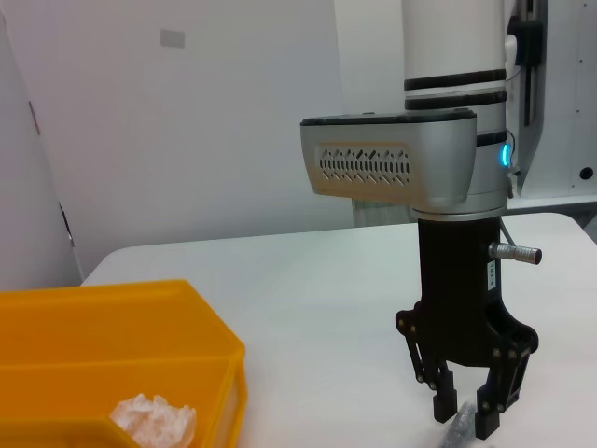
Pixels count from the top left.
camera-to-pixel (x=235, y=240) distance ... 75 cm
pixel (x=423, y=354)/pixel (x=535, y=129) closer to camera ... pixel (x=423, y=354)
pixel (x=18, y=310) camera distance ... 41 cm
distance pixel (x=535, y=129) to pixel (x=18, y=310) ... 176 cm
